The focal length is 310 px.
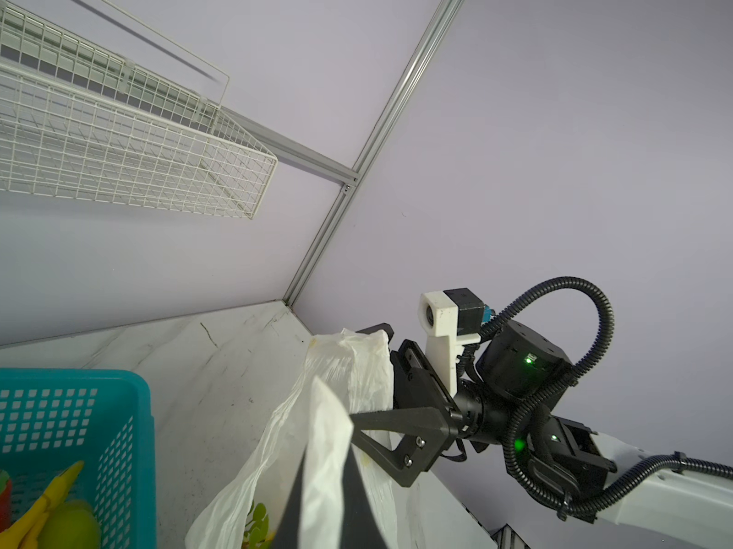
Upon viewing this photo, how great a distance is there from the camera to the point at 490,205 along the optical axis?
693 mm

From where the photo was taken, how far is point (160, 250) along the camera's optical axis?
50.3 cm

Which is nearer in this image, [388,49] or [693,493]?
[693,493]

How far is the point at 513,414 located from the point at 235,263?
587mm

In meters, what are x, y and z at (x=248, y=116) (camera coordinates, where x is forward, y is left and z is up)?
(0.478, 0.194, 0.240)

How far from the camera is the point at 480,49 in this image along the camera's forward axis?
26.84 inches

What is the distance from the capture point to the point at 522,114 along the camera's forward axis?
659mm

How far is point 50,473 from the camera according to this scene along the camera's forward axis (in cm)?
31.2

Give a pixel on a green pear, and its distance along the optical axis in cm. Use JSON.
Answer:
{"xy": [72, 527], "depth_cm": 25.1}

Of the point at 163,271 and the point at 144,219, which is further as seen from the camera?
the point at 163,271

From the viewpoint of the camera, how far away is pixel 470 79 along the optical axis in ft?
2.276

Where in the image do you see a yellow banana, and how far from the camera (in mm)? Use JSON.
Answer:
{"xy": [46, 503], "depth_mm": 236}

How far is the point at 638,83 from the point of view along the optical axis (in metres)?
0.584

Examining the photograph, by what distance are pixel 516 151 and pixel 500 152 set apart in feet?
0.096

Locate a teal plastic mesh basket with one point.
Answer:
(41, 408)

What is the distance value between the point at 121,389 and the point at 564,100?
84.6cm

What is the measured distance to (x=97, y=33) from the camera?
0.287 m

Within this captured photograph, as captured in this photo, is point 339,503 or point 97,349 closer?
point 339,503

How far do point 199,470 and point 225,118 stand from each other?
467 millimetres

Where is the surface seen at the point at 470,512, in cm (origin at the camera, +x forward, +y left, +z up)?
(74.8, -23.2, -51.0)
